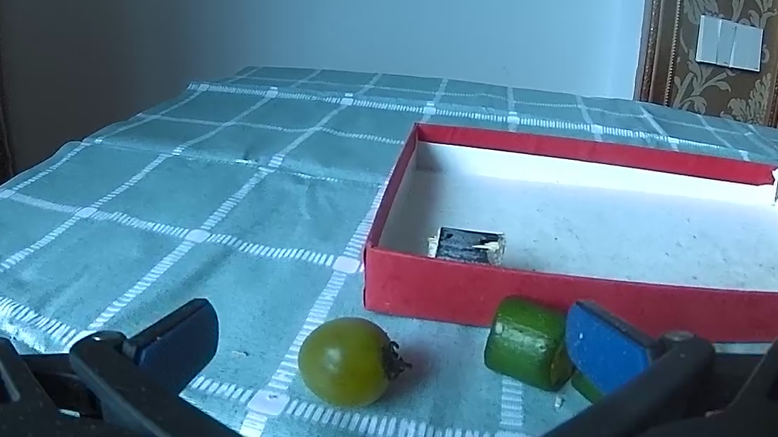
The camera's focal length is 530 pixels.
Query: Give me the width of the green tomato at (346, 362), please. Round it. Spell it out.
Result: Three centimetres
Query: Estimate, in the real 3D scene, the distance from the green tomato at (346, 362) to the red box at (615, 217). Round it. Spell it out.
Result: Twenty-three centimetres
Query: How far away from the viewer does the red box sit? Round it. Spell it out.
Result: Thirty-three centimetres
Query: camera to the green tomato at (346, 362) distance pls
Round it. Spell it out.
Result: Seventeen centimetres
